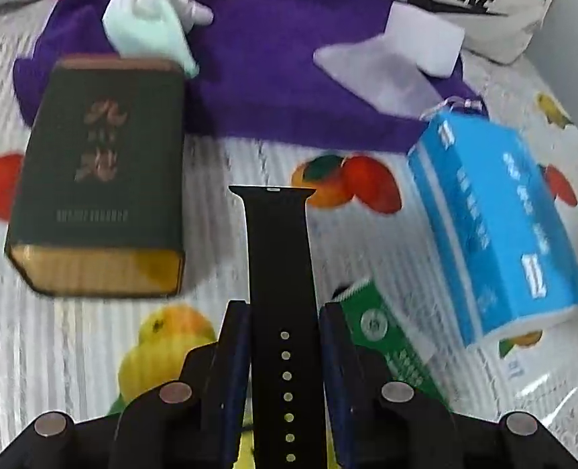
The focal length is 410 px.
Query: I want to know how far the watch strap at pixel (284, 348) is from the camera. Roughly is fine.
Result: approx. 12 centimeters
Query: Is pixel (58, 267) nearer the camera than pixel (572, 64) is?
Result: yes
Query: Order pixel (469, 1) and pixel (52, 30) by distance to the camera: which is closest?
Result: pixel (52, 30)
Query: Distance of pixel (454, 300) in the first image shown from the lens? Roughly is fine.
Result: approx. 26 centimeters
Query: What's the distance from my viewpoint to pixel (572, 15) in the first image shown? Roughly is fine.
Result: approx. 53 centimeters
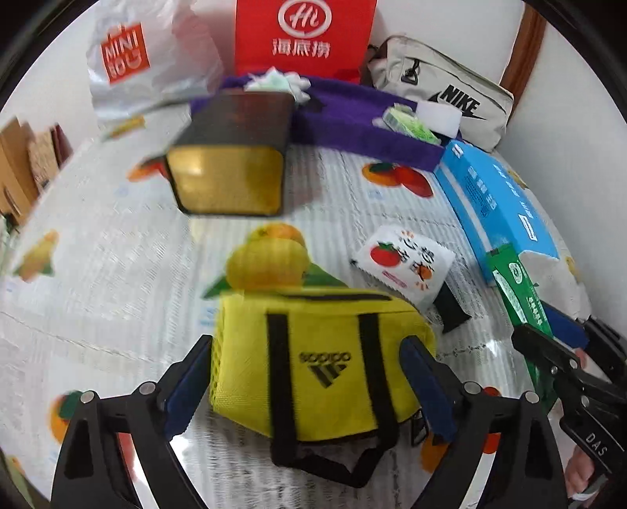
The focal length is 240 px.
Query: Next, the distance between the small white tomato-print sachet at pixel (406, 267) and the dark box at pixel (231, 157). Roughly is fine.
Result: approx. 13 centimeters
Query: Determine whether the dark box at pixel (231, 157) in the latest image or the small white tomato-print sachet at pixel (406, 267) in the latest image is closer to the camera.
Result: the dark box
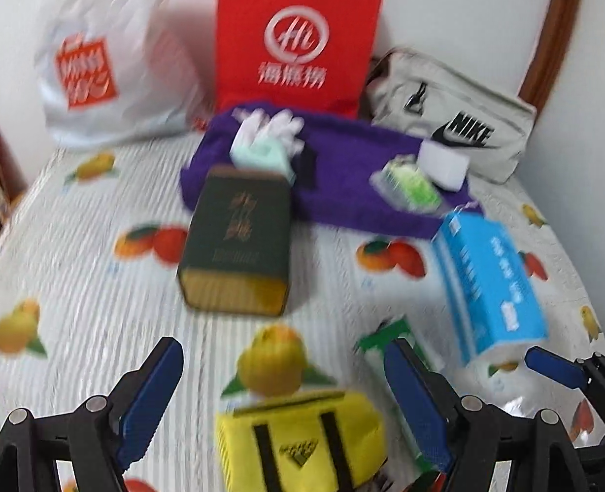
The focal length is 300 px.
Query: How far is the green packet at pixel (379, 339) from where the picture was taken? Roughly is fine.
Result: approx. 24 centimeters
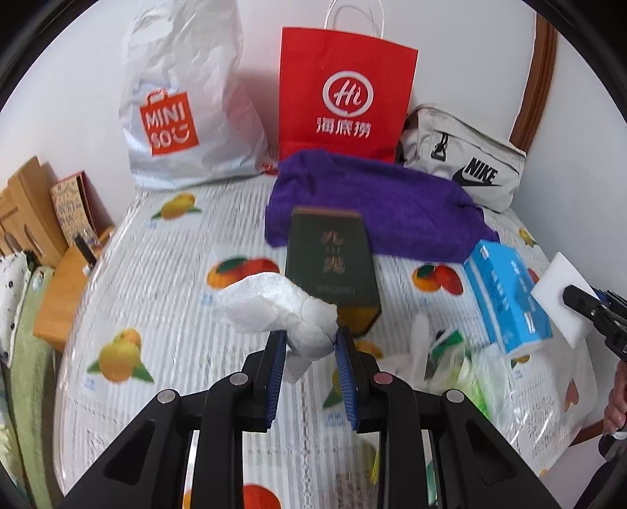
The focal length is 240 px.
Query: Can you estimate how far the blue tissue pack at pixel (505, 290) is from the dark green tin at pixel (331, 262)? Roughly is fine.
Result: approx. 22 centimeters
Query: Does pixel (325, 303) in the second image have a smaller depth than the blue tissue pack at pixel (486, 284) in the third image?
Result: yes
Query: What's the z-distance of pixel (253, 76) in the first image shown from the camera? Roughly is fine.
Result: approx. 31 centimeters
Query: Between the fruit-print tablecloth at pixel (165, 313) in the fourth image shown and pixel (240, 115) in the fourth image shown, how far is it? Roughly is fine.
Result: approx. 30 centimeters
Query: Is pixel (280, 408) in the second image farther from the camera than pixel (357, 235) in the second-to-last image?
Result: no
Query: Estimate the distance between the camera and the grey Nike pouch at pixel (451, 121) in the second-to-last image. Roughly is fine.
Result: approx. 44 centimeters
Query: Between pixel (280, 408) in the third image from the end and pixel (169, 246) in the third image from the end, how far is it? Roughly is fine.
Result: approx. 13 centimeters
